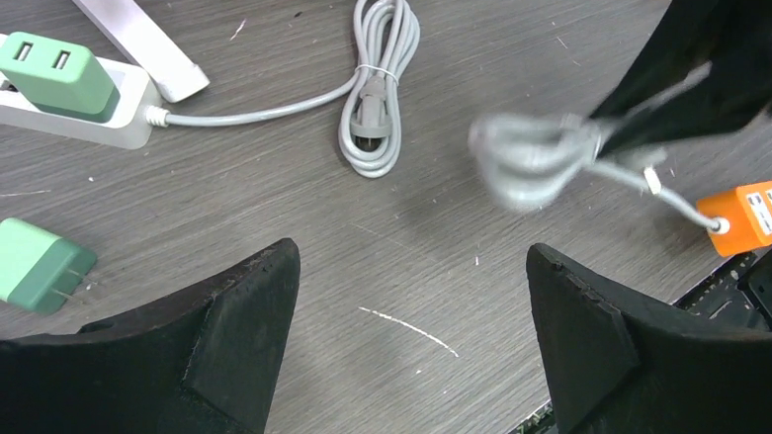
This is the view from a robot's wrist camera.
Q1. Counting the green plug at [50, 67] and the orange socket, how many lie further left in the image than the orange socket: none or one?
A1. One

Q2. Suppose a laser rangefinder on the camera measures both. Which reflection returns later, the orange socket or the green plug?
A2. The orange socket

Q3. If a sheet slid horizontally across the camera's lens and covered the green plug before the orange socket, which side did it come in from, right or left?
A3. Left

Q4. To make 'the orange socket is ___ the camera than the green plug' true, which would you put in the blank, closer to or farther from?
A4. Farther from

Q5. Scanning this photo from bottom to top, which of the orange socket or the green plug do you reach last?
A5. The green plug

